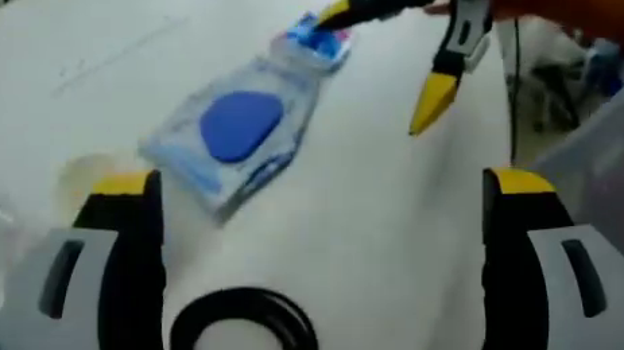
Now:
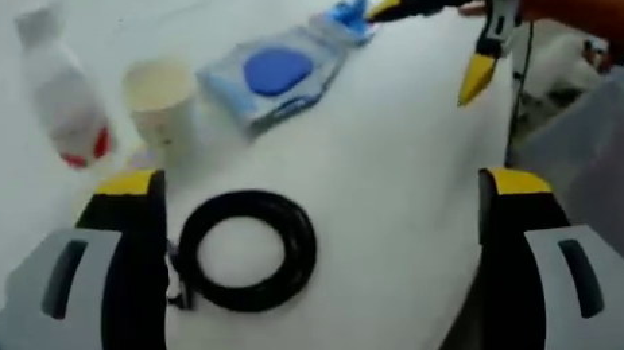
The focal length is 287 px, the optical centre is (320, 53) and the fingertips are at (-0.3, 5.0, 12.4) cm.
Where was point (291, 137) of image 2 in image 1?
[267, 209]
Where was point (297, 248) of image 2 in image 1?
[296, 344]
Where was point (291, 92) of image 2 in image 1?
[260, 153]
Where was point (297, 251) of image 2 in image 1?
[296, 346]
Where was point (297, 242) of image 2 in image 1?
[295, 339]
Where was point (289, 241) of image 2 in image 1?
[286, 339]
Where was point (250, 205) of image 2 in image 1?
[236, 306]
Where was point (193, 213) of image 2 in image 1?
[177, 318]
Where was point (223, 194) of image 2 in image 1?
[204, 296]
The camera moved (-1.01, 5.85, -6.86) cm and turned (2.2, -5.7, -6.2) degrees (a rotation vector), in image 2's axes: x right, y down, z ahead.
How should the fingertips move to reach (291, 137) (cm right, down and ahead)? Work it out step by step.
Match in image 1: (267, 209)
Lens distortion: too large to triangulate
Estimated depth ≈ 29.2 cm
Right of the camera ≈ -3.0 cm
Down from the camera ≈ 8.9 cm
From the fingertips = (right, down, depth) - fingertips = (-3.0, 8.9, 29.2) - (-0.3, 5.0, 12.4) = (-2.7, 3.9, 16.8) cm
If I closed now, would that point be between the fingertips? no
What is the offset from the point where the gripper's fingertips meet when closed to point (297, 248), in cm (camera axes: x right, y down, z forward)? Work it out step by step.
Match in image 1: (296, 344)
Lens distortion: too large to triangulate
Estimated depth ≈ 18.0 cm
Right of the camera ≈ -1.8 cm
Down from the camera ≈ 14.8 cm
From the fingertips = (right, down, depth) - fingertips = (-1.8, 14.8, 18.0) - (-0.3, 5.0, 12.4) = (-1.5, 9.8, 5.6) cm
If I closed now, would that point be between the fingertips? no
